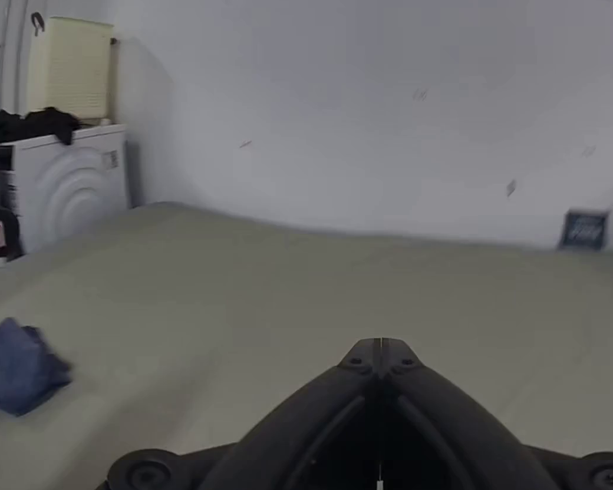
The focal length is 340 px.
The distance from the camera to point column 328, row 212 is 122.0 cm.
Looking at point column 177, row 426 and point column 362, row 137, the camera sits closer to point column 177, row 426.
Of point column 276, row 100 and point column 96, row 244, the lower depth value goes to point column 96, row 244.
